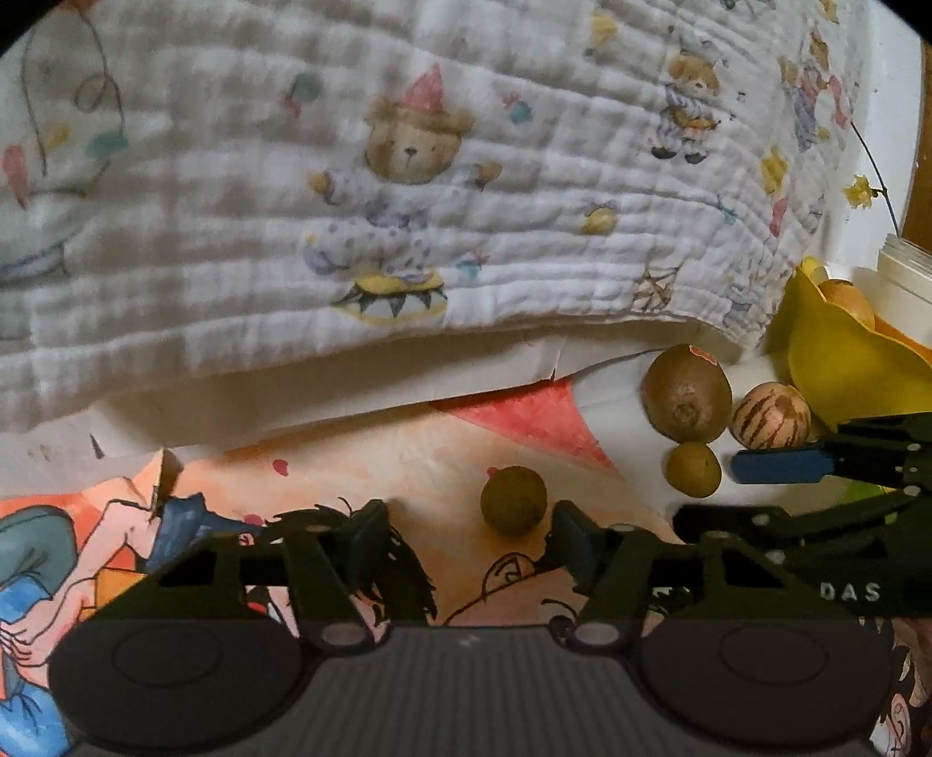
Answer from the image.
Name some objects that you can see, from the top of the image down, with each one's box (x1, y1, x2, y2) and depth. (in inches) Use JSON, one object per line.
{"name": "yellow flower", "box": [761, 146, 788, 196], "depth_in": 6.5}
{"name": "brown kiwi fruit", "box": [641, 344, 733, 444], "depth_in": 8.2}
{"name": "striped brown ball", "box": [730, 382, 811, 450], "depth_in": 8.2}
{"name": "brown kiwi fruit", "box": [665, 442, 722, 499], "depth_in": 7.5}
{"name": "brown kiwi fruit", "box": [480, 466, 548, 538], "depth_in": 6.5}

